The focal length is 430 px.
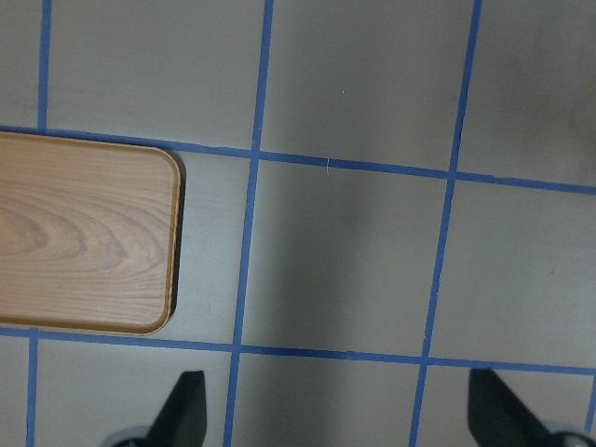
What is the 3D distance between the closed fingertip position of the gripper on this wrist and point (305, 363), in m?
0.402

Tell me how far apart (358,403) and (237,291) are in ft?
0.705

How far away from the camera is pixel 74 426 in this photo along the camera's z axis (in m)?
0.532

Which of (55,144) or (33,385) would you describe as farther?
(33,385)

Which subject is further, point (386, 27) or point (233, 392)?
point (233, 392)

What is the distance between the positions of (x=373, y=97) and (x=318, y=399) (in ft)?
1.253

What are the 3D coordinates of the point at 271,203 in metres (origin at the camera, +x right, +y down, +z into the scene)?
(-0.037, -0.023, 0.516)

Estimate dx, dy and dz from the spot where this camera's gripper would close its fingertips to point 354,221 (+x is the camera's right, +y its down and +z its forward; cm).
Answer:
(5.2, -6.0, 36.6)

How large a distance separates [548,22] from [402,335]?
1.378 feet

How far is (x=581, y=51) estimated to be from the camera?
0.521m

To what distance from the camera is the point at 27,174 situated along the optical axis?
0.490 meters

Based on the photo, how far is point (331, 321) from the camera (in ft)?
1.770

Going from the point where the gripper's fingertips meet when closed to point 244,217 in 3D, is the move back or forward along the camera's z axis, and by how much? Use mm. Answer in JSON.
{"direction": "forward", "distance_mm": 355}

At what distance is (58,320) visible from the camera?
1.683 ft

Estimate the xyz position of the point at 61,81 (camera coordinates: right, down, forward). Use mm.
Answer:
(-270, -159, 482)

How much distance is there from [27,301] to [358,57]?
484 millimetres

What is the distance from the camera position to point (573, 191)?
542mm

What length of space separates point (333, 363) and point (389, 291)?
116mm

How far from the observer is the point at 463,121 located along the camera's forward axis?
52.1cm

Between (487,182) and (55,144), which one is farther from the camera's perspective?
(487,182)

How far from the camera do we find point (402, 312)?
0.545 metres

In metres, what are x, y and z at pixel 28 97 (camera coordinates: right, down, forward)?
(-0.307, -0.141, 0.482)

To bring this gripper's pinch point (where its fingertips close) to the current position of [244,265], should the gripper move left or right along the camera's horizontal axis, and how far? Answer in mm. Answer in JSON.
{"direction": "left", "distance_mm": 82}

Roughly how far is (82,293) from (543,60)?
0.620 m

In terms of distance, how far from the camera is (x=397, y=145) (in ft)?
1.700
